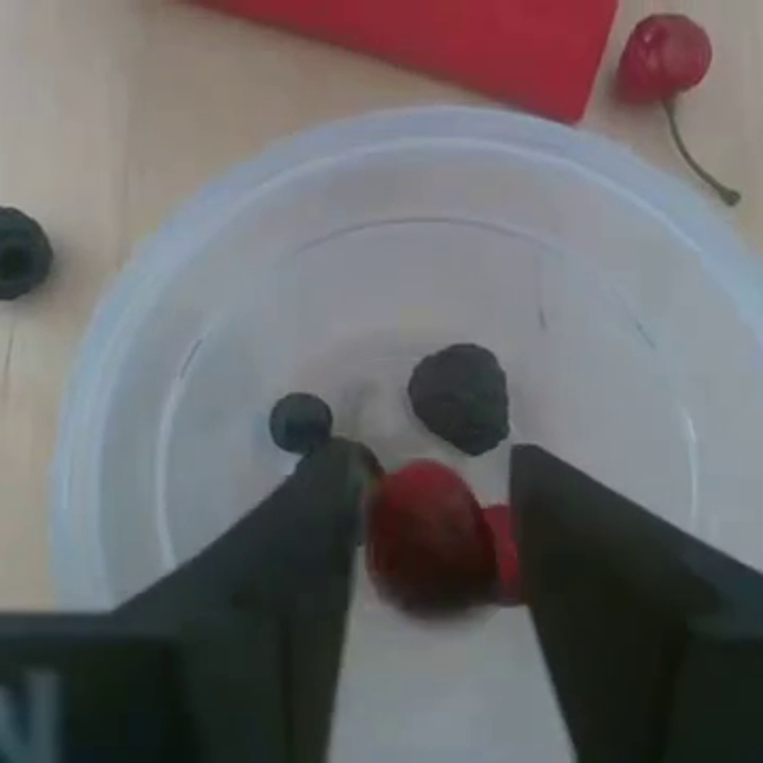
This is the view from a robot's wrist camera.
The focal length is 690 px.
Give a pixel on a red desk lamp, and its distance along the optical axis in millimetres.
red desk lamp not found

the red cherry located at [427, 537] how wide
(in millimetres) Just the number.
18

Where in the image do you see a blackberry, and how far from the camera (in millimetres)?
[1, 251], 169 mm

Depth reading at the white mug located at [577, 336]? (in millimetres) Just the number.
no white mug in view

